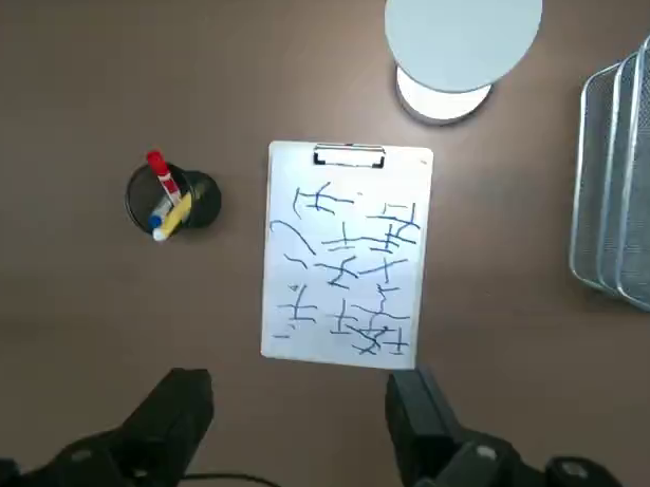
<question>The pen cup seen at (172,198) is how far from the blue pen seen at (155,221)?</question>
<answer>The distance is about 5.0 cm.</answer>
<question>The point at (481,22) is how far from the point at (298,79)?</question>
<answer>The distance is about 29.0 cm.</answer>
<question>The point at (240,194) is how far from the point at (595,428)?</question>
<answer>The distance is about 59.1 cm.</answer>
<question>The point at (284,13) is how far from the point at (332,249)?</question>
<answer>The distance is about 32.5 cm.</answer>
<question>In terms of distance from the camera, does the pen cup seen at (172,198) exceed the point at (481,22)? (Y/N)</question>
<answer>Y</answer>
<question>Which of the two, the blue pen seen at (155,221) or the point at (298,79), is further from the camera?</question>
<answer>The point at (298,79) is the more distant one.</answer>
